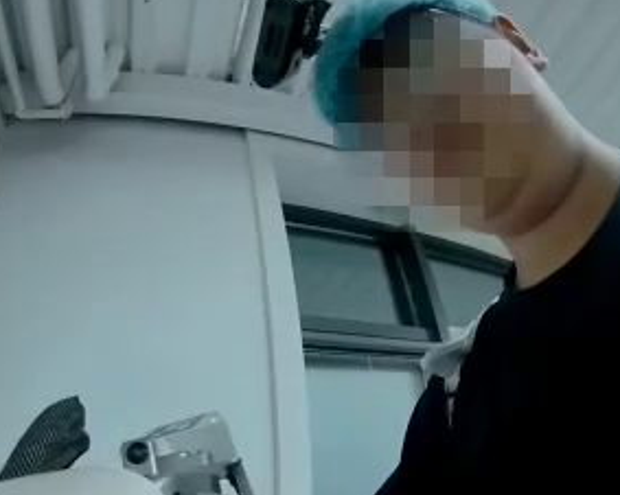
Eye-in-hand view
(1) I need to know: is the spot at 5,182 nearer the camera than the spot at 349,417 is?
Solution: Yep.
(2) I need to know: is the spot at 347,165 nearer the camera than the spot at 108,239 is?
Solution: Nope.
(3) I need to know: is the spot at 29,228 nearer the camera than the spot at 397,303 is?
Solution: Yep.
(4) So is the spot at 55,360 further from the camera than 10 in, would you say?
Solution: Yep.
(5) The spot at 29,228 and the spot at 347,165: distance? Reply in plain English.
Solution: Estimated: 55.1 in.
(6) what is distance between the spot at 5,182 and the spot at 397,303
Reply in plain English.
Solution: I'd say 76.1 in.
